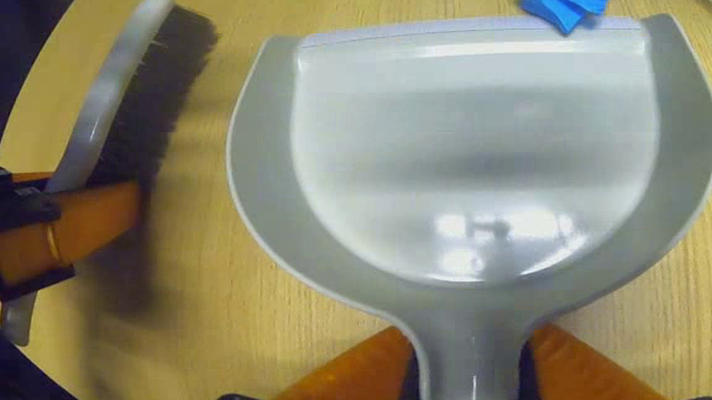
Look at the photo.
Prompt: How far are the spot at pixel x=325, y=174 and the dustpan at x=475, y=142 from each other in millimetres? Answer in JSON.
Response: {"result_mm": 73}

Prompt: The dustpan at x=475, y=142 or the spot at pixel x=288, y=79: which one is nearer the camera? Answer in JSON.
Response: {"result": "dustpan at x=475, y=142"}

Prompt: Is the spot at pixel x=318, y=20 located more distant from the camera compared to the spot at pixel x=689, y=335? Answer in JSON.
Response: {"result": true}

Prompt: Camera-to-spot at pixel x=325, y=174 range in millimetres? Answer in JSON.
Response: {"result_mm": 190}

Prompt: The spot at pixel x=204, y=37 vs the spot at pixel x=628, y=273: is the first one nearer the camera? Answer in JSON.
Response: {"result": false}

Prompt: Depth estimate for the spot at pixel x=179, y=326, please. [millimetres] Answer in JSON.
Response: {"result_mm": 201}

